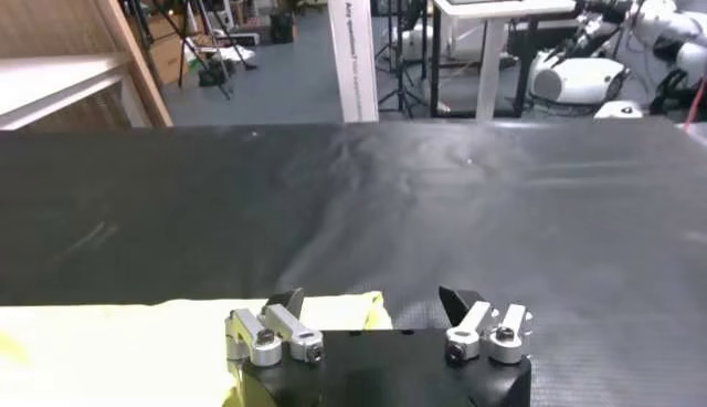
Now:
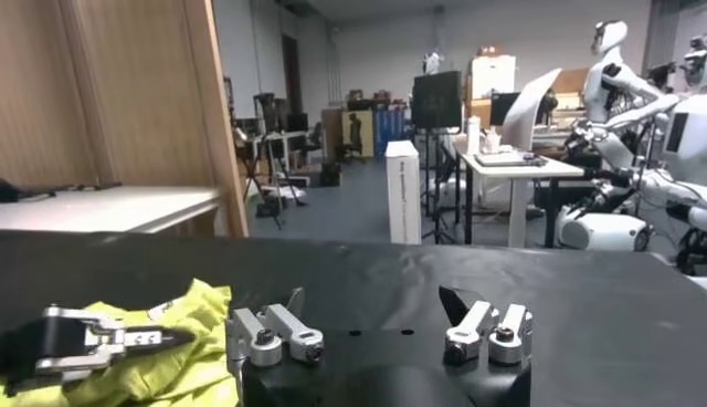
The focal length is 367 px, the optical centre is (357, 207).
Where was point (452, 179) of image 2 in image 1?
[418, 26]
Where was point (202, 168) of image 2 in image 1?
[95, 29]
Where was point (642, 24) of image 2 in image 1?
out of view
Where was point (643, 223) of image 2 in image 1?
[620, 67]
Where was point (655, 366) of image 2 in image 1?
[687, 314]
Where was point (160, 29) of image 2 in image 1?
out of view
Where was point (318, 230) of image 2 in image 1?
[271, 97]
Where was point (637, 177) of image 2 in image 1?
[636, 9]
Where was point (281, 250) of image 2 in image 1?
[171, 145]
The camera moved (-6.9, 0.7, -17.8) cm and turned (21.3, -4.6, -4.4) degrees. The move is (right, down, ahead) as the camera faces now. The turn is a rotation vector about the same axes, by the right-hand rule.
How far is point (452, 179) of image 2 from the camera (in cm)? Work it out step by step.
Same point in image 1: (418, 26)
Lens distortion: small
Corrected for the turn = (418, 26) rotated by (-21.3, 4.6, 4.4) degrees = (449, 179)
Disparity in x = 449 − 452 = -3 px, too small to triangulate
Estimated depth ≈ 393.2 cm
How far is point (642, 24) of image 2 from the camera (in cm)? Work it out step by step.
Same point in image 1: out of view, so can't triangulate
Estimated depth ≈ 646.5 cm
